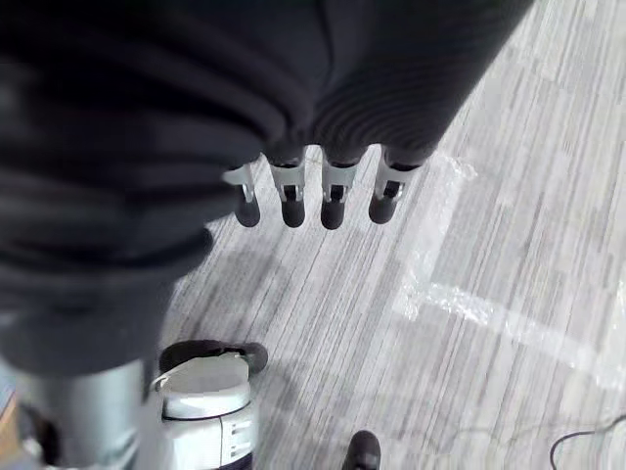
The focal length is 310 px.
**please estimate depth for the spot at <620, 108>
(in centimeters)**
65.9

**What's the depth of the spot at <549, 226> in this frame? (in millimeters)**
634

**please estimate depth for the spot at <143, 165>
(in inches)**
2.1

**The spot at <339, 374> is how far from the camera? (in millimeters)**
595

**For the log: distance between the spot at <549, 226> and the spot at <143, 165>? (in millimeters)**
794

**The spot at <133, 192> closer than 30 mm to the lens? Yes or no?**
no

